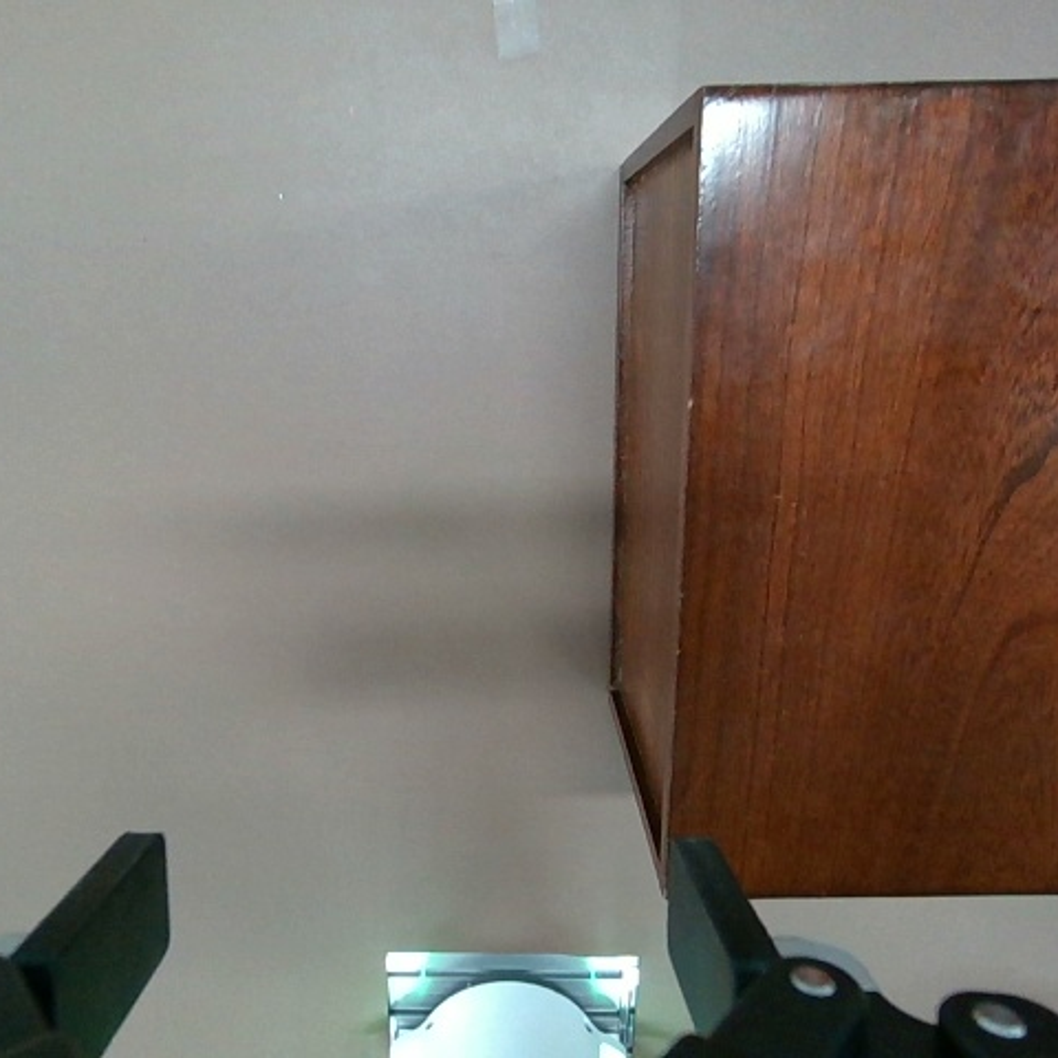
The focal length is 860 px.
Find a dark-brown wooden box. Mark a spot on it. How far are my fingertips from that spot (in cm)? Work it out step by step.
Where the fingertips would meet: at (418, 861), depth ~ 16.4 cm
Dark-brown wooden box: at (893, 585), depth ~ 35.2 cm
Forward = object depth - fingertip depth = 35.2 - 16.4 = 18.8 cm
Right of the fingertips ~ 18.5 cm
Down from the fingertips ~ -4.3 cm
Total distance = sqrt(forward**2 + right**2 + down**2) = sqrt(18.8**2 + 18.5**2 + (-4.3)**2) = 26.7 cm
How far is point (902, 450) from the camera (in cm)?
33.6
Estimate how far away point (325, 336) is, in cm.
53.4
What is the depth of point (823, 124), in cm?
30.3
